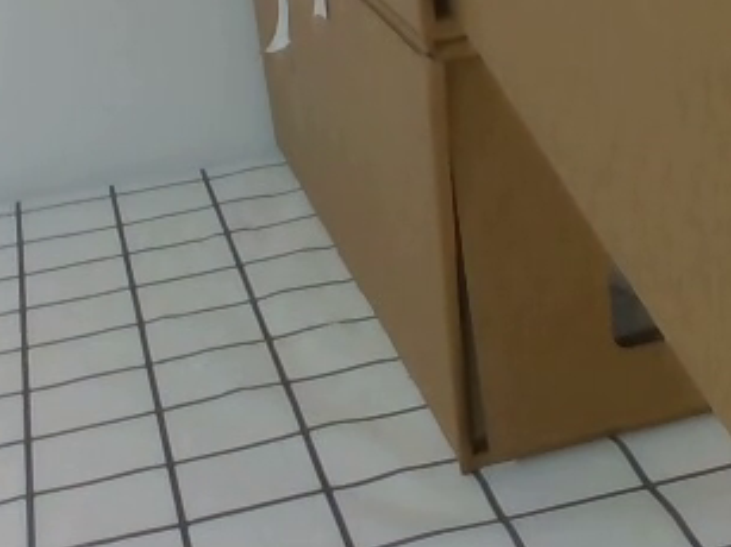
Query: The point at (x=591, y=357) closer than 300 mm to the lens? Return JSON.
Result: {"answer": false}
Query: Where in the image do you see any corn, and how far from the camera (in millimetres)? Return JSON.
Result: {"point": null, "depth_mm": null}
